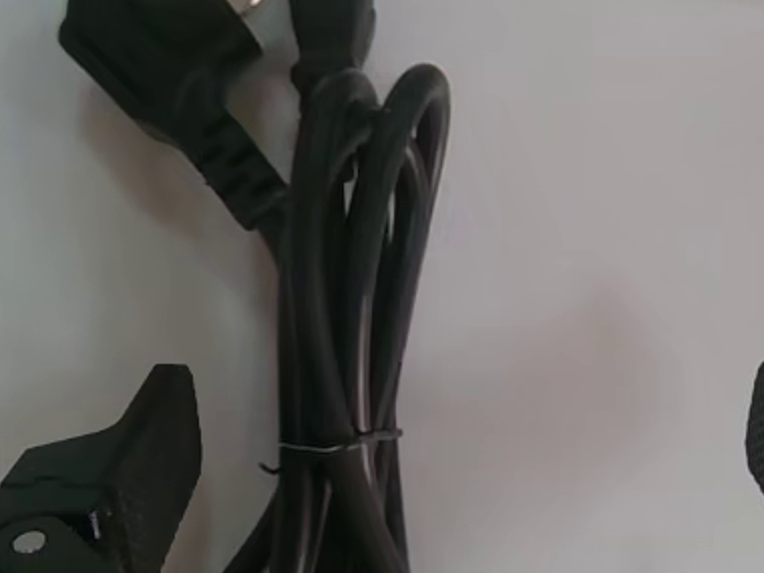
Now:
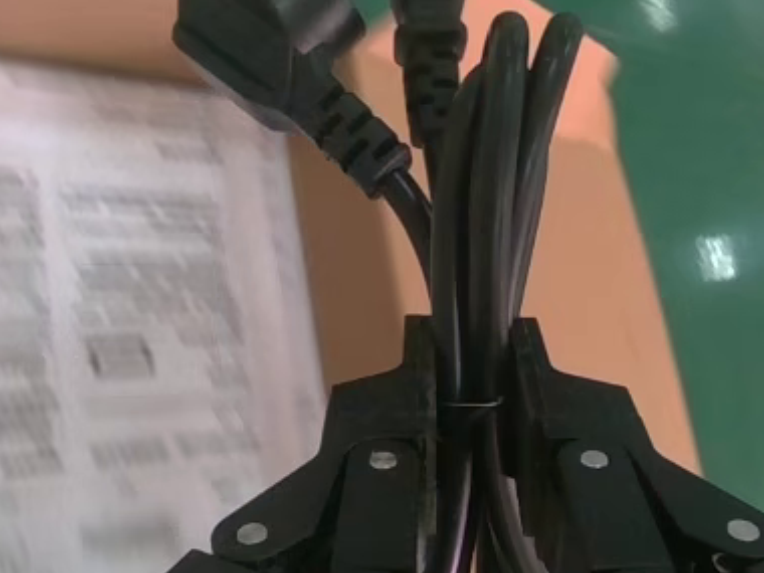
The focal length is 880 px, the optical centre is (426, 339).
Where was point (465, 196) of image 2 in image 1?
moved
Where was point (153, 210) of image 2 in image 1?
out of view
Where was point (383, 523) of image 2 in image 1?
on the gripper
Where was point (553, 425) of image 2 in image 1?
on the gripper
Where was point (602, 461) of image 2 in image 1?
on the gripper
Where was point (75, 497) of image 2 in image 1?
out of view
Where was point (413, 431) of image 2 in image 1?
on the gripper
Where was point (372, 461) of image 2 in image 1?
on the gripper
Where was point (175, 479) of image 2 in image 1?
out of view
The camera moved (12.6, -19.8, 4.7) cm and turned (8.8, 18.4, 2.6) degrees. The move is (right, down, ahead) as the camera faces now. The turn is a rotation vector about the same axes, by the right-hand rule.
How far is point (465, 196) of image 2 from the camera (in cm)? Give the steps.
Same point in image 1: it moved, so can't triangulate
Depth ~ 14.0 cm
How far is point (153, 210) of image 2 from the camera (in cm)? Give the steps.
Same point in image 1: out of view, so can't triangulate
Depth ~ 29.7 cm
